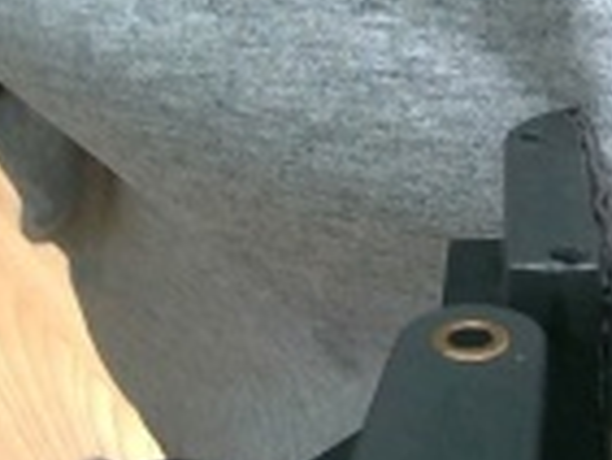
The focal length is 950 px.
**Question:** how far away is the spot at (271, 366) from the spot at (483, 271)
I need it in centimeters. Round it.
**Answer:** about 10cm

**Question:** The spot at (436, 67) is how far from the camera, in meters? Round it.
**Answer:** about 0.12m

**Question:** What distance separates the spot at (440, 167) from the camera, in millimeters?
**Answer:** about 117mm

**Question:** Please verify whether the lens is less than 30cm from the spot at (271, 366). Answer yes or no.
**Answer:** yes

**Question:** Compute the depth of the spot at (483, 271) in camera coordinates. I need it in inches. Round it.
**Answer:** about 3in

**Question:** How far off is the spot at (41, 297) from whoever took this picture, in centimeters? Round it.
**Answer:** about 52cm

